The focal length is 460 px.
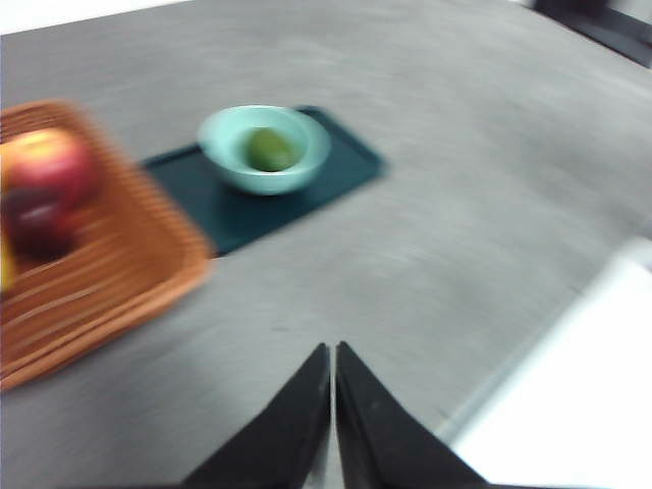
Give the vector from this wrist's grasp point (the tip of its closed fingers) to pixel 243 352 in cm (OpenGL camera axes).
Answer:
(-7.8, -6.3, -27.4)

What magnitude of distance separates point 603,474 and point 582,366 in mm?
96

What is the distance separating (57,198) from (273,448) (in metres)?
0.409

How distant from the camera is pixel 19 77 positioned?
61.5cm

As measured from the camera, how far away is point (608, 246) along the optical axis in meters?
0.544

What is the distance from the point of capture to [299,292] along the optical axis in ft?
1.460

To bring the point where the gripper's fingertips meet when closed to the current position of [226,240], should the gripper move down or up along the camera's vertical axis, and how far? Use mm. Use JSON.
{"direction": "up", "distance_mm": 34}

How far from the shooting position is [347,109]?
2.189ft

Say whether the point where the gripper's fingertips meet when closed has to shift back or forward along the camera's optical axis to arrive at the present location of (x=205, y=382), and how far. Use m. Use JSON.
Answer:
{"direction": "forward", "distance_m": 0.252}

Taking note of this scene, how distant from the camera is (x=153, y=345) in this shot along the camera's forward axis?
1.280 ft

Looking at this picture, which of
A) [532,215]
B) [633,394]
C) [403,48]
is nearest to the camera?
[633,394]

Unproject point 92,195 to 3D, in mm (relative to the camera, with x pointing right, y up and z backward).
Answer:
(-244, 50, -470)

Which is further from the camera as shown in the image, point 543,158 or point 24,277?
point 543,158

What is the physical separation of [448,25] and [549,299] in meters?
0.636

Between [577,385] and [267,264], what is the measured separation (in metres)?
0.309

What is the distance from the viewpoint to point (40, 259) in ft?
1.326

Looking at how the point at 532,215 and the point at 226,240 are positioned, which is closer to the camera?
the point at 226,240

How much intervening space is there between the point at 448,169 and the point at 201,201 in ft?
1.031

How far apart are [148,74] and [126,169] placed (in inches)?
11.33

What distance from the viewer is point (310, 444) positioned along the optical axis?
0.086 m

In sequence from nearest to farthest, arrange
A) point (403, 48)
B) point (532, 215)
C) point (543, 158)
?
point (532, 215) < point (543, 158) < point (403, 48)

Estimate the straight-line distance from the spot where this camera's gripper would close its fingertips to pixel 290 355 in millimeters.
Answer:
288

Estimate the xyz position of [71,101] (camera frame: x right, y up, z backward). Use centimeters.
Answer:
(-33.6, 18.4, -59.6)

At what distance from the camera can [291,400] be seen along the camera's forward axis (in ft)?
0.298

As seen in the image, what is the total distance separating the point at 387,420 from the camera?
83 mm

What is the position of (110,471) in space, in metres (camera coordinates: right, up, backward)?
(-0.156, -0.159, -0.325)

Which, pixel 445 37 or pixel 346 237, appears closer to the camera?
pixel 346 237
